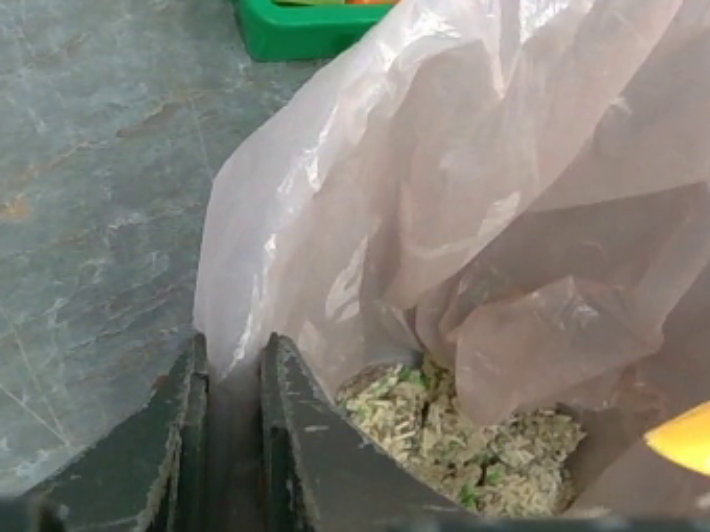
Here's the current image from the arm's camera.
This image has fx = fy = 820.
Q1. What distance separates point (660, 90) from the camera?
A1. ~8.3 inches

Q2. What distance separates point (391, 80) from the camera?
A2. ~6.1 inches

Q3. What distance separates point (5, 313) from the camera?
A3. ~14.8 inches

